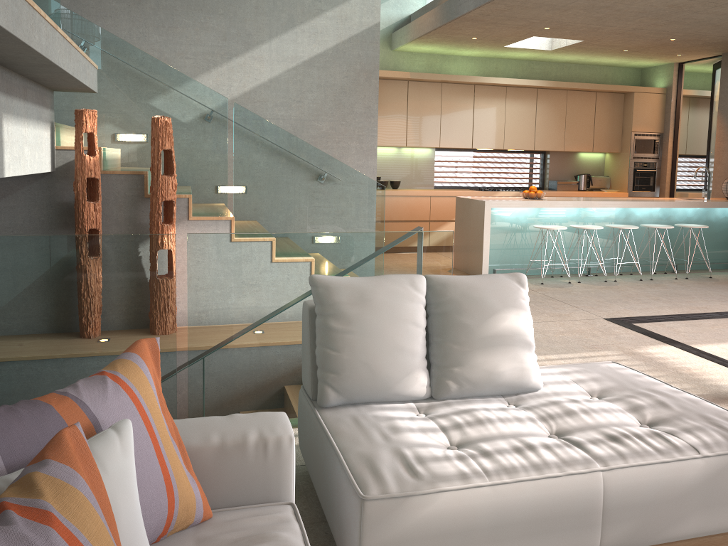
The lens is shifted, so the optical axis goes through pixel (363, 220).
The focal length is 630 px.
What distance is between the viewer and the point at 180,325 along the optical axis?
492 centimetres

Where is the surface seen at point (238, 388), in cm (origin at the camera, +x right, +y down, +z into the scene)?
(-60, 81, 302)

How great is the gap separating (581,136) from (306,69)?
536cm

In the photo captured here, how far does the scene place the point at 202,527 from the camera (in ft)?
5.18

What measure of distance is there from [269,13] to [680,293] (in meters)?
5.15

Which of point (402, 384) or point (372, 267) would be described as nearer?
point (402, 384)

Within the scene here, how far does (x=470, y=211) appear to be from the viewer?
7427mm

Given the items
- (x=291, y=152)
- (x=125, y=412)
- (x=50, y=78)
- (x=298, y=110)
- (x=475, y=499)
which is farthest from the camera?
(x=298, y=110)

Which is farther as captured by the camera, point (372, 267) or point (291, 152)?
point (291, 152)

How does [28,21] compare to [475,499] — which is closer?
[475,499]

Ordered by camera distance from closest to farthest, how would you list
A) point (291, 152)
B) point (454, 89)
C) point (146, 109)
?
point (146, 109)
point (291, 152)
point (454, 89)

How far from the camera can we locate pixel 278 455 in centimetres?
172

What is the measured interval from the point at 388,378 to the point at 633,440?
87 centimetres

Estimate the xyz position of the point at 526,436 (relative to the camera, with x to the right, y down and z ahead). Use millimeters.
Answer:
(558, 743, 2156)

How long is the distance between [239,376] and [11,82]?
2.03 metres

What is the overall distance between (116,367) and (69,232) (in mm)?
3488

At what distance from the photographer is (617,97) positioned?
10017 mm

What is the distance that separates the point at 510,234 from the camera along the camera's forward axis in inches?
291

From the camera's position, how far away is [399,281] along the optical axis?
2515 millimetres

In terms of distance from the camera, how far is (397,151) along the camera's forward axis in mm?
9531

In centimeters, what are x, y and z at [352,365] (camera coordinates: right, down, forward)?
(-4, 55, 237)

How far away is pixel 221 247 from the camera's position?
116 inches

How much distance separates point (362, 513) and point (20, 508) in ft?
3.47
